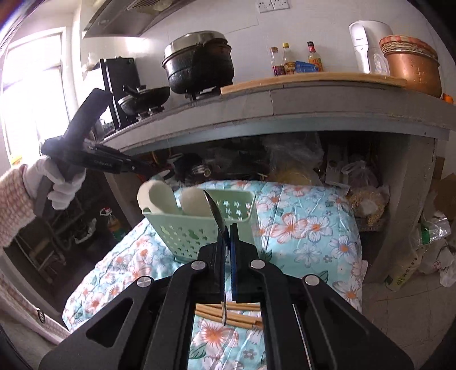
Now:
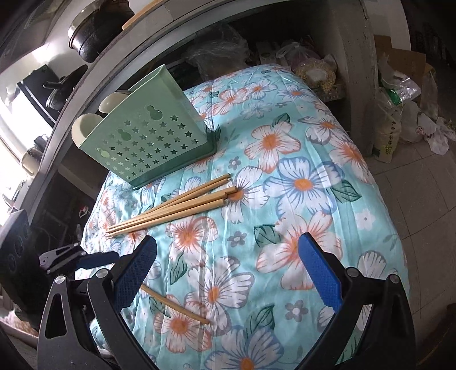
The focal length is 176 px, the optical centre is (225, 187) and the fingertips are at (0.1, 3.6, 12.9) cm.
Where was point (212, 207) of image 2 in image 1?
[241, 326]
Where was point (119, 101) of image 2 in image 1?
[202, 210]
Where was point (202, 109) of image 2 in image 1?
[263, 222]
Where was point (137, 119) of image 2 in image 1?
[211, 233]
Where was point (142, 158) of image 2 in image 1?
[198, 252]
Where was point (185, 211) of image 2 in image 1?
[220, 318]
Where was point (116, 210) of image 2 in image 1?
[152, 269]
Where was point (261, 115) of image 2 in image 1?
[309, 264]
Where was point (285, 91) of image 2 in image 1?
[336, 241]
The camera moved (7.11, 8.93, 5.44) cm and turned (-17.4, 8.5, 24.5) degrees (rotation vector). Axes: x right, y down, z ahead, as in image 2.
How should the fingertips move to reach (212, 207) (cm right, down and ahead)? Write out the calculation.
Same point in image 1: (241, 326)
Lens distortion: too large to triangulate
Depth by eye ~ 18.9 cm
Right of the camera = (x - centre x) * depth / focal length = (212 - 225) * 18.9 / 176 = -1.4 cm
Down from the camera = (y - centre y) * depth / focal length = (207 - 187) * 18.9 / 176 = 2.1 cm
Offset = (right, down, depth) - fingertips = (-1.4, 2.1, 18.9) - (0.1, 3.6, 12.9) = (-1.5, -1.5, 6.0) cm
Would the fingertips close on that exact spot? no
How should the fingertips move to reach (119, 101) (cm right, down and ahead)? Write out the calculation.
Same point in image 1: (202, 210)
Lens distortion: too large to triangulate
Depth by eye ~ 17.7 cm
Right of the camera ~ -13.9 cm
Down from the camera ~ -11.3 cm
Offset = (right, down, depth) - fingertips = (-13.9, -11.3, 17.7) - (0.1, 3.6, 12.9) = (-14.0, -14.9, 4.8) cm
Would the fingertips close on that exact spot? no
